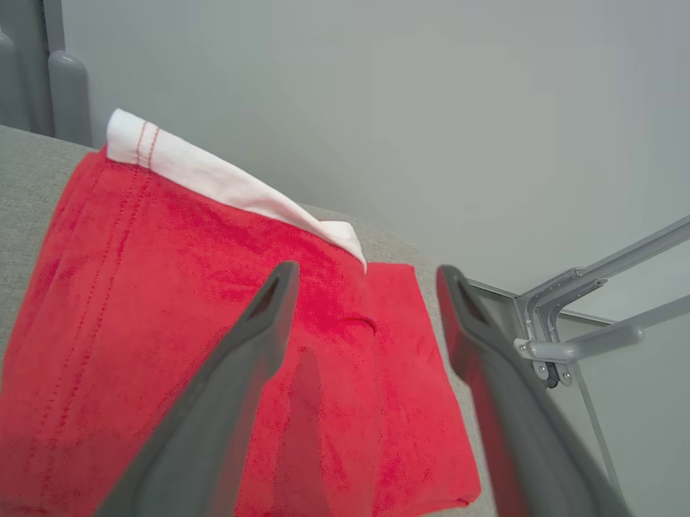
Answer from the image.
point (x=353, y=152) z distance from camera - 53.3cm
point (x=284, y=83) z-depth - 44.4cm
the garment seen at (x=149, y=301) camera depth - 14.1cm
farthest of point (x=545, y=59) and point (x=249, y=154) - point (x=249, y=154)
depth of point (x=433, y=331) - 26.5cm
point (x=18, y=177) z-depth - 20.5cm
